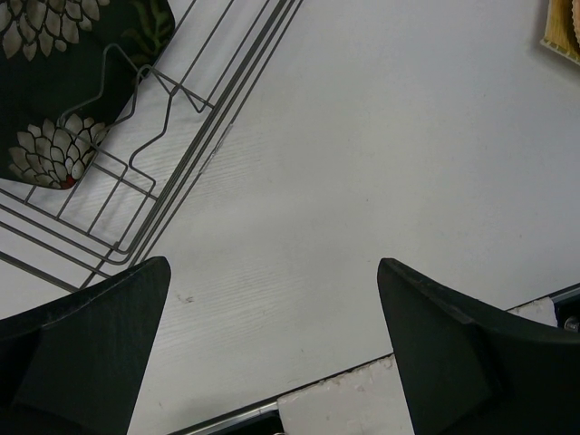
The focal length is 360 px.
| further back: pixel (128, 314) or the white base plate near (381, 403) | the white base plate near (381, 403) |
